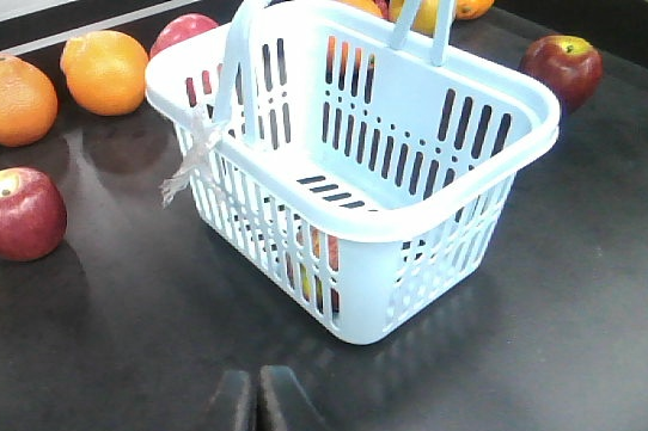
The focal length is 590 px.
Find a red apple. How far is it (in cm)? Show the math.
Location: (563, 62)
Edges: (538, 40), (592, 92)
Apparent size = √((592 − 538)² + (92 − 40)²) = 75 px
Actual size ≈ 7.5 cm
Depth = focal length × actual size / apparent size = 590 × 7.5 / 75 = 59.0 cm
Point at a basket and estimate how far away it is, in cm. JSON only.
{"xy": [354, 148], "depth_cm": 56.2}
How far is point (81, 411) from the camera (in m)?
0.43
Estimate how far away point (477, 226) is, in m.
0.42
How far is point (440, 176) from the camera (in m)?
0.49
